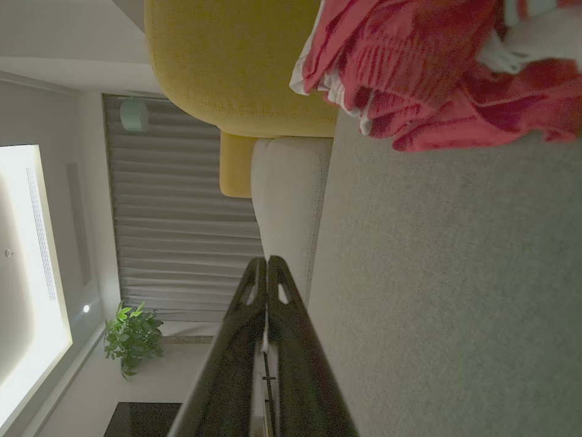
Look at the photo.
Between the spot at pixel (331, 263) and the spot at pixel (153, 42), the one more in the foreground is the spot at pixel (331, 263).
The garment at (446, 73) is at a depth of 12 centimetres.
The image puts the spot at pixel (435, 367) at a depth of 18 centimetres.
Of the spot at pixel (381, 220) and the spot at pixel (553, 90), the camera is farther from the spot at pixel (381, 220).
The spot at pixel (93, 130) is farther from the camera than the spot at pixel (528, 125) by 333 centimetres.
